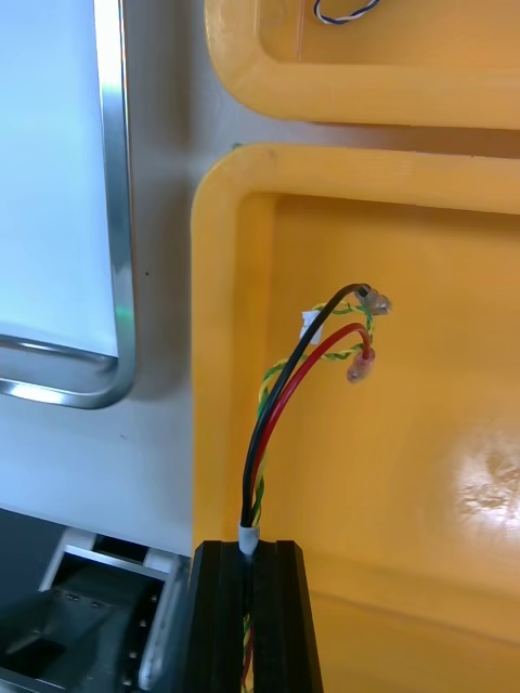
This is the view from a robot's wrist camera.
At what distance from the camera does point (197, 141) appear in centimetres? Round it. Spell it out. Twenty centimetres
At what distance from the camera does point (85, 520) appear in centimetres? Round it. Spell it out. Thirty-three centimetres
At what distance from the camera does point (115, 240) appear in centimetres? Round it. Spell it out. Twenty centimetres
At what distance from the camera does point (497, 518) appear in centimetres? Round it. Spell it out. Twenty-four centimetres
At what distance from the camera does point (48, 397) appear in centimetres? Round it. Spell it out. Twenty-four centimetres
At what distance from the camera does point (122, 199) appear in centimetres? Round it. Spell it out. Nineteen centimetres
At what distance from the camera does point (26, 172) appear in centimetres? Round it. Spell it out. Twenty-two centimetres
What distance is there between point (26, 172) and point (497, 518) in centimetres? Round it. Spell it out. Thirty-two centimetres
